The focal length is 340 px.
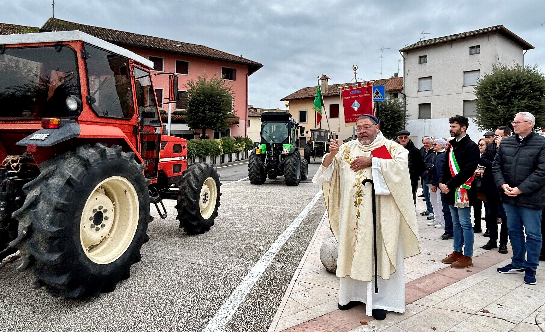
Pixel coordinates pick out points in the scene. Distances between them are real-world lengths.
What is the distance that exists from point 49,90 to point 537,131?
2619cm

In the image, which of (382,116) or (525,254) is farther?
(382,116)

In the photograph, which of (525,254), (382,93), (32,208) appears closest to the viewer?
(32,208)

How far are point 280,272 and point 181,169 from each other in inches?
108

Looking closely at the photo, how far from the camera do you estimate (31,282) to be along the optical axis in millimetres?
3379

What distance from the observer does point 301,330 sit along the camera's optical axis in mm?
2643

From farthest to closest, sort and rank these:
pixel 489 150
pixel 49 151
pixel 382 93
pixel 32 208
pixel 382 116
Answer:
pixel 382 116
pixel 382 93
pixel 489 150
pixel 49 151
pixel 32 208

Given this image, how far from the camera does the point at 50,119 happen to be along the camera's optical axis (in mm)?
2992

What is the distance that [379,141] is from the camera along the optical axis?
2980 millimetres

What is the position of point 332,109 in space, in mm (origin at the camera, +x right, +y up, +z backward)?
(6444, 6080, -36906)

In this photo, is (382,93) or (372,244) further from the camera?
(382,93)

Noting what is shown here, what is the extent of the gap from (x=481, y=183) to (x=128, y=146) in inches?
197

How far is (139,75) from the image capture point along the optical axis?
172 inches

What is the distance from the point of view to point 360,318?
9.37 ft

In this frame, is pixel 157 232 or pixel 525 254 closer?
pixel 525 254

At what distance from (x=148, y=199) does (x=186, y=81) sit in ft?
88.3

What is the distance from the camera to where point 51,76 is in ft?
10.9

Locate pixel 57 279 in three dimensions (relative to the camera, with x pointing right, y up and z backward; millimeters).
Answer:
(-1657, -881, -2654)

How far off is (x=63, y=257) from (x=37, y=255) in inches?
6.8

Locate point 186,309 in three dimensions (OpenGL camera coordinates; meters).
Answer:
(-0.74, -1.23, -2.96)

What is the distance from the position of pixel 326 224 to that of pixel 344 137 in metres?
31.1

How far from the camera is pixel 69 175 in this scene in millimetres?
2768

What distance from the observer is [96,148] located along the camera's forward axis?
3.17 meters
